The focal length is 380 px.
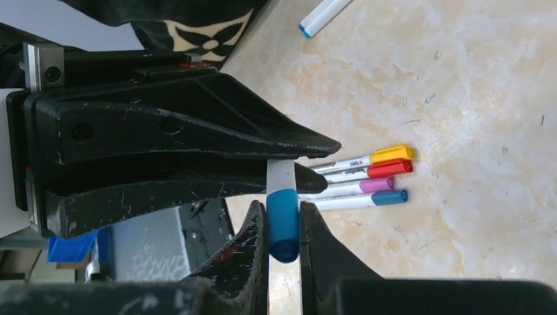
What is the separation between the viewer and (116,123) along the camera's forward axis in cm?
14.3

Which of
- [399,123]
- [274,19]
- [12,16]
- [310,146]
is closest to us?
[310,146]

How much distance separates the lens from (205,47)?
1.878 ft

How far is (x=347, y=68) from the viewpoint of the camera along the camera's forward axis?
1.314ft

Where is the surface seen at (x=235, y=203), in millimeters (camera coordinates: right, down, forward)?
(-59, 64, 531)

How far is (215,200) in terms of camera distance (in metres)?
0.569

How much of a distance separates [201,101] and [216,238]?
0.393 m

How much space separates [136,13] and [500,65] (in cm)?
45.1

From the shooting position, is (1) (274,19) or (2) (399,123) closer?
(2) (399,123)

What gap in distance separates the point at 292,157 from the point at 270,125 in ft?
0.074

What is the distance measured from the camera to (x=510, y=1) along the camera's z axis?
27.5cm

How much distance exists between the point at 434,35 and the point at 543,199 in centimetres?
16.5

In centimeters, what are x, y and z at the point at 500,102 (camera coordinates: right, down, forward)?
(16.5, -4.1, 26.9)

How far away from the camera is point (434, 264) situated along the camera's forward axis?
0.949ft

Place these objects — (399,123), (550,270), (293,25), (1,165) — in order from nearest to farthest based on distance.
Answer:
(1,165), (550,270), (399,123), (293,25)

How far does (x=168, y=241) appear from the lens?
2.175ft

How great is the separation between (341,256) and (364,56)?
33.1 centimetres

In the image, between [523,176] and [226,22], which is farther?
[226,22]

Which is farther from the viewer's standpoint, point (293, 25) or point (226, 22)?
point (226, 22)

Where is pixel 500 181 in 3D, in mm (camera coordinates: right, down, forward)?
(160, 18, 260)

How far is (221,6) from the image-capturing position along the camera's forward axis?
1.692 ft

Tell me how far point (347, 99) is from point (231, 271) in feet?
1.097

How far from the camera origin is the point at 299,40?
0.476 meters
